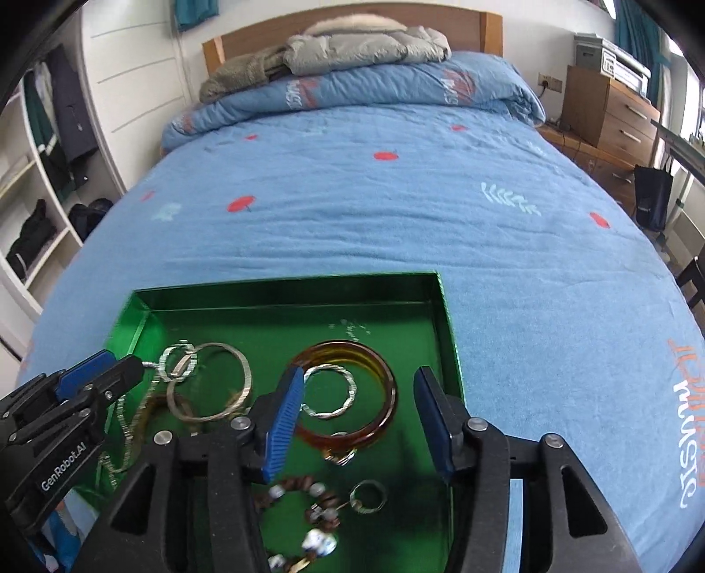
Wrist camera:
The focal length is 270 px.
**I'd like to know which is nearer the camera: the spot at pixel x=562, y=273 or the beads at pixel x=309, y=529. Tell me briefly.**
The beads at pixel x=309, y=529 is closer to the camera.

**Which is more close to camera, the spot at pixel x=152, y=362 or the spot at pixel x=307, y=134? Tell me briefly.**
Going with the spot at pixel x=152, y=362.

**Work out how much farther the spot at pixel x=341, y=409 lies from the camera than the spot at pixel x=385, y=519 does. Tell me briefly.**
That's about 4.6 cm.

